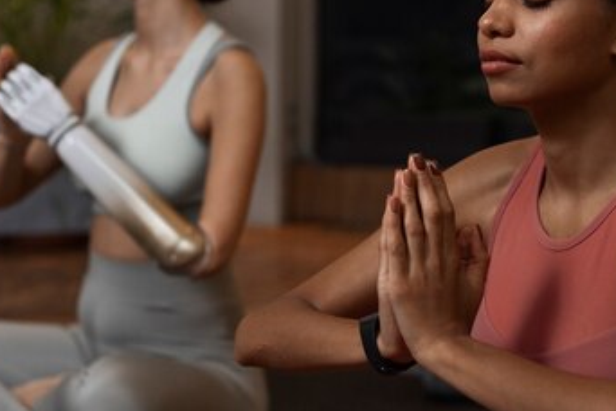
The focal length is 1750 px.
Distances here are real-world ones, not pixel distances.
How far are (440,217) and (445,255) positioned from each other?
0.03 m

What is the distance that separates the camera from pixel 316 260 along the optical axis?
4.87 m

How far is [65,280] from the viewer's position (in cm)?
457

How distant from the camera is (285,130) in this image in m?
5.60

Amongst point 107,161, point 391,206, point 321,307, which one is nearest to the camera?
point 391,206

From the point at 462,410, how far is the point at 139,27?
0.93 meters

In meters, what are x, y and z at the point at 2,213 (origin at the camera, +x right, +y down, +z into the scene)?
(-0.88, 0.02, 5.06)

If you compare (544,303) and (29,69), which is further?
(29,69)

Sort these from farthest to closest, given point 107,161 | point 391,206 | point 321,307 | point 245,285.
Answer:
point 245,285
point 107,161
point 321,307
point 391,206

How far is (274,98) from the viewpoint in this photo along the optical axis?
18.0ft

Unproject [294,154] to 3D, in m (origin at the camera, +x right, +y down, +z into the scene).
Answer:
(-0.04, -0.17, 5.71)

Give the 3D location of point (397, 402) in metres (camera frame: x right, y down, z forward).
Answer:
(0.17, 0.37, 3.28)

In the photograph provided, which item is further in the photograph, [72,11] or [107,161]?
[72,11]

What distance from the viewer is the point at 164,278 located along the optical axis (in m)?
2.79

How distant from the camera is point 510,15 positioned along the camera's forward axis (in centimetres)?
144

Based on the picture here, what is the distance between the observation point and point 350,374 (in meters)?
3.50

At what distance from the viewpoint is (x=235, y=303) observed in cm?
285

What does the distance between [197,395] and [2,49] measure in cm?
61

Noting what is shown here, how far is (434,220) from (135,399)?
1340 mm

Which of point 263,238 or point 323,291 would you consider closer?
point 323,291

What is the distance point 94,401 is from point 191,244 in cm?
28

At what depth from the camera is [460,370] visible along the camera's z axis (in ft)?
4.43

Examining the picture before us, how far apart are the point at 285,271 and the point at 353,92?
4.02ft
